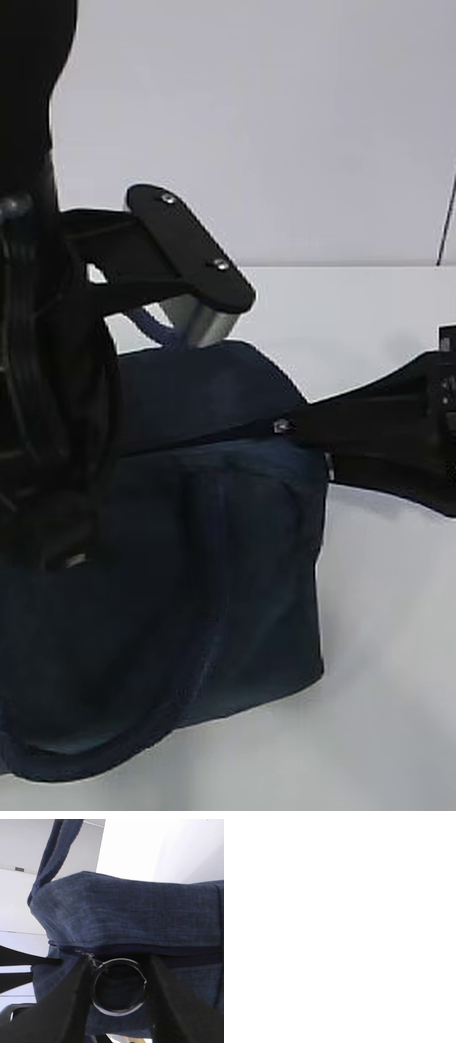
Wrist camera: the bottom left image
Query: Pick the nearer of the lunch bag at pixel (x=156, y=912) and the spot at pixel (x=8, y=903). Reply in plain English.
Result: The lunch bag at pixel (x=156, y=912) is the nearer one.
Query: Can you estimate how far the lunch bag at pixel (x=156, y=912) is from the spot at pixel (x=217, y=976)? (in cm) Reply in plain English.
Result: 5.9 cm or so.
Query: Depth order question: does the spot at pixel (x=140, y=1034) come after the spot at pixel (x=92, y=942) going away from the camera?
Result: Yep.
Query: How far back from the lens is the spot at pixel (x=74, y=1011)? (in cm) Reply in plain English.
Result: The depth is 7.3 cm.
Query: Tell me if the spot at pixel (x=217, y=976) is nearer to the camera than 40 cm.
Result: Yep.
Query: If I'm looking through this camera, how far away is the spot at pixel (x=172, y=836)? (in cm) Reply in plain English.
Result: Roughly 35.0 cm.
